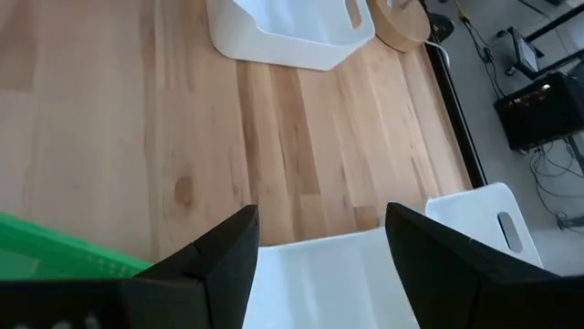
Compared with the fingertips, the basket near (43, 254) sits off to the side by 0.181 metres left.
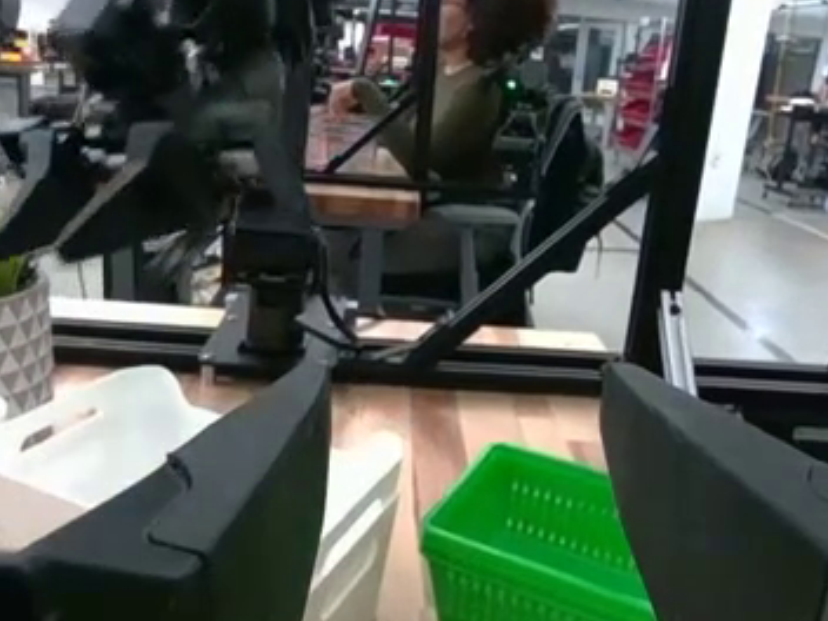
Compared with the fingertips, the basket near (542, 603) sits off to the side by 0.055 metres right.
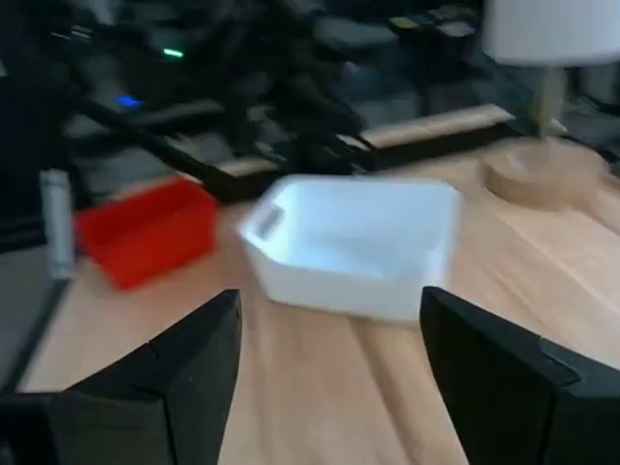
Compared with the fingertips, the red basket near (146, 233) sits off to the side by 0.183 metres left.
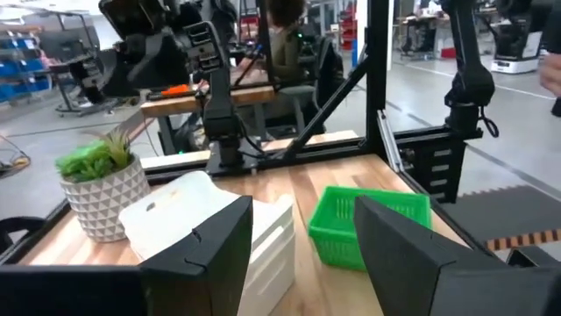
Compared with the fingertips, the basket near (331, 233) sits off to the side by 0.053 metres right.
